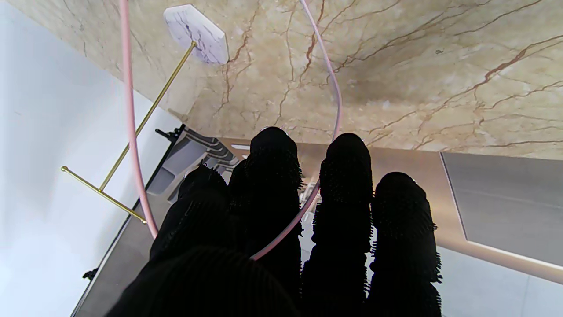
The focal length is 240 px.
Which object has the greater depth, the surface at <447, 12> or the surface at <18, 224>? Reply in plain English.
The surface at <18, 224> is more distant.

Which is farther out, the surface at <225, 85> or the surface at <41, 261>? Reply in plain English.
The surface at <41, 261> lies farther out.

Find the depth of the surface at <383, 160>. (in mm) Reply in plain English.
442 millimeters or so.

